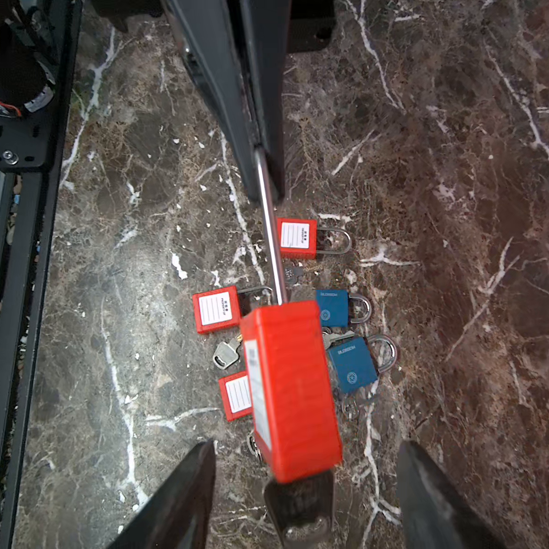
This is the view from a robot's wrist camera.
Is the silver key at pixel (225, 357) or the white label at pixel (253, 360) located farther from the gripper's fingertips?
the silver key
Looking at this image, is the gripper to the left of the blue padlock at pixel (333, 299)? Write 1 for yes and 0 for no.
1
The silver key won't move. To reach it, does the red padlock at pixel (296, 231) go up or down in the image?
down
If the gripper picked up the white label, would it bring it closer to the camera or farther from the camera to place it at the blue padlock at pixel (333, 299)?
farther
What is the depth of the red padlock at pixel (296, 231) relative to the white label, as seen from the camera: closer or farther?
farther
